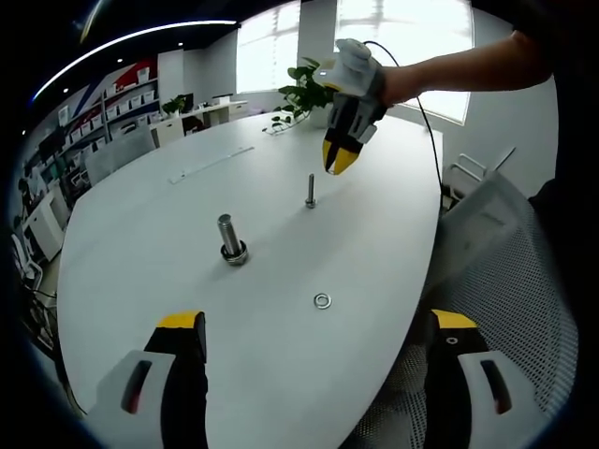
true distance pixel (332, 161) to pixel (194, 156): 51.2 cm.
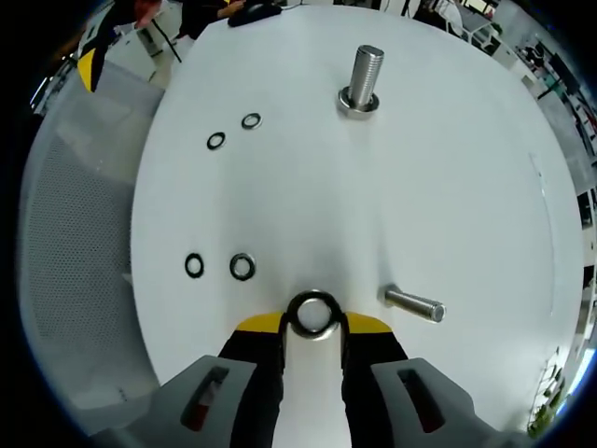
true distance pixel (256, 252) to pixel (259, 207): 3.1 cm.
